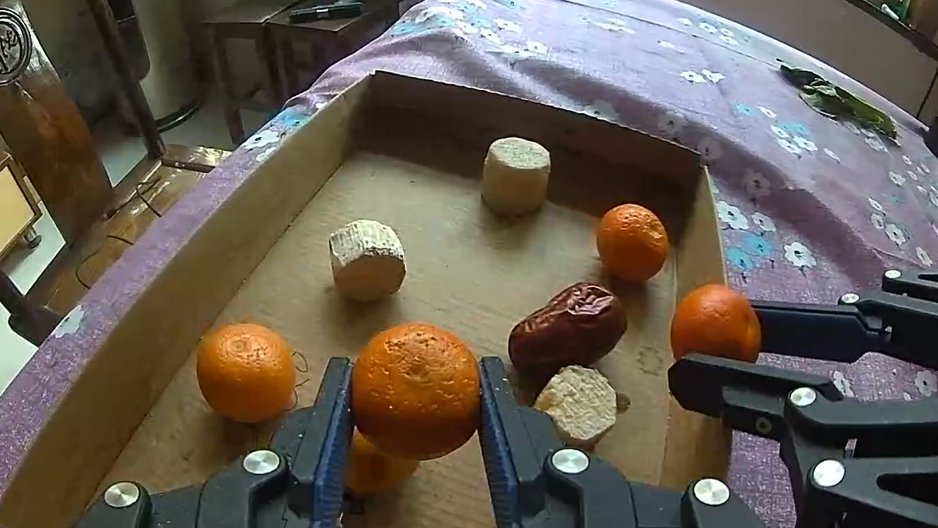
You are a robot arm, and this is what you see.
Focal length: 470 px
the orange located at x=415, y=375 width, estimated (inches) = 1.2
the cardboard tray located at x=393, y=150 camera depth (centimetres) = 27.2
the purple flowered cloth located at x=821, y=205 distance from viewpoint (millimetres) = 236
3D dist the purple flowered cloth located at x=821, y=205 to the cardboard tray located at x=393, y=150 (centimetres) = 29.6
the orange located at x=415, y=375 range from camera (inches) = 4.1
